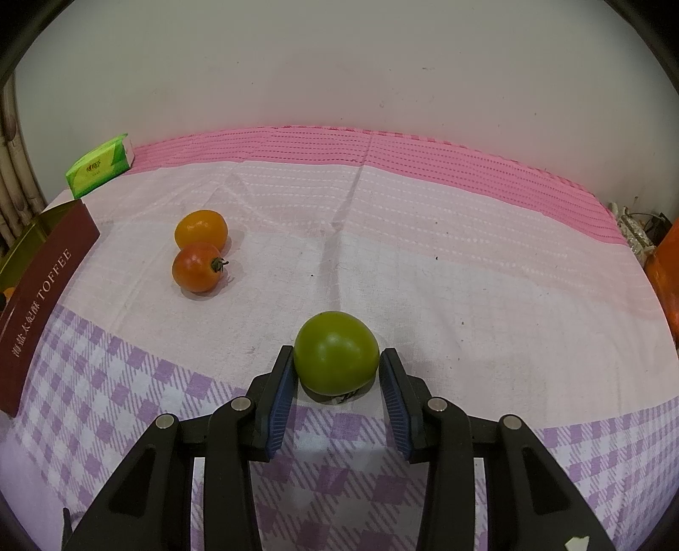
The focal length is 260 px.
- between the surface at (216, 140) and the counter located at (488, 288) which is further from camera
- The surface at (216, 140) is further.
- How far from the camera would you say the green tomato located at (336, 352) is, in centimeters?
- Close to 10.0 cm.
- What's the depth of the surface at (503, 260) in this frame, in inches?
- That's 7.1 in.
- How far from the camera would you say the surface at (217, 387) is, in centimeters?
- Depth: 11.5 cm.
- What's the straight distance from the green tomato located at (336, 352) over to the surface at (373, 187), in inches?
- Just about 7.3 in.
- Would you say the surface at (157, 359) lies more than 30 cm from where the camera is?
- nope
